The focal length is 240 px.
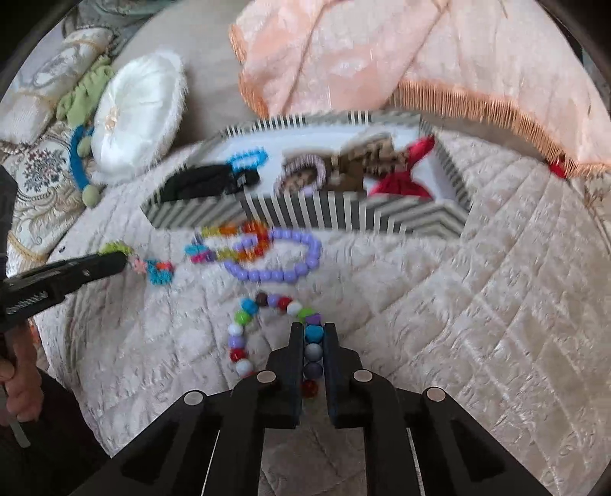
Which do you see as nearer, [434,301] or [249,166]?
[434,301]

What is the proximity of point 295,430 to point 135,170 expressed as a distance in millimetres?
599

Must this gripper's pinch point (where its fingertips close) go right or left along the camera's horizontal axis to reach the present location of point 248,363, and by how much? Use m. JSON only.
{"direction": "left", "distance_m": 0.035}

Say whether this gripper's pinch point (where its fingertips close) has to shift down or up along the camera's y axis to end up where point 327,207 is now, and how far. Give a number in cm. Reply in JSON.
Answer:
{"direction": "up", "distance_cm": 8.4}

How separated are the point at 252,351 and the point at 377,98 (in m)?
0.412

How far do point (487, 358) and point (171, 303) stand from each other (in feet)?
0.753

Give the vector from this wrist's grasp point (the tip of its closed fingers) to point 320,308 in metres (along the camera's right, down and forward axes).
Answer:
(0.007, -0.013, 0.019)

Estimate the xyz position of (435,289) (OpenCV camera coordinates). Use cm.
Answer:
(8.6, 1.2, 14.2)

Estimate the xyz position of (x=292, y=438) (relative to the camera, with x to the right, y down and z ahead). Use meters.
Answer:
(-0.008, 0.085, 0.098)

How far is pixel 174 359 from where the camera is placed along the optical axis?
13.6 cm

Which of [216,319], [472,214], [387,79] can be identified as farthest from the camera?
[387,79]

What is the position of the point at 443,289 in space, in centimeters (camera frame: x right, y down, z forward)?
(9.2, 1.3, 14.1)

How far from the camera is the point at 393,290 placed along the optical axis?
14.8 cm

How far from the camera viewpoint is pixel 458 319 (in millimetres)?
125

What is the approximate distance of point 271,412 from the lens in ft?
0.213

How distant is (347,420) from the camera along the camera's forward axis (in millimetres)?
65

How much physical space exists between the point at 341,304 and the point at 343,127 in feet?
0.955

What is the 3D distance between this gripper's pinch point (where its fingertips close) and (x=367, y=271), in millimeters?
64

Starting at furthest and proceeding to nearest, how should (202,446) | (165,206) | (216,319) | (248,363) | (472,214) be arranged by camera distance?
(165,206), (472,214), (216,319), (248,363), (202,446)

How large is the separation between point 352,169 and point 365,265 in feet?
0.318

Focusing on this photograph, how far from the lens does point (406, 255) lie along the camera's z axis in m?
0.164

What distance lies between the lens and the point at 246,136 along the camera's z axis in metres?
0.350

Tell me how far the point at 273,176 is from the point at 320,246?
13.4 cm

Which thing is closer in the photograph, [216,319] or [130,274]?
[216,319]

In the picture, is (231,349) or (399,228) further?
(399,228)

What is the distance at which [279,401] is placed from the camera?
0.069 meters

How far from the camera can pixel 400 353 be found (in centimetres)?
12.0
